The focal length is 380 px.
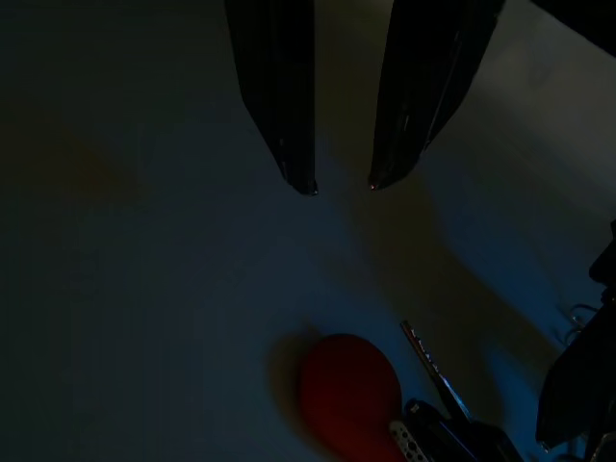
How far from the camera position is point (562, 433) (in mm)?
164

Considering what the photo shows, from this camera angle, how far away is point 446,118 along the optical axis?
80 mm

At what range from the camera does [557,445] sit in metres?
0.17

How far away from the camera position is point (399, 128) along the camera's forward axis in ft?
0.26
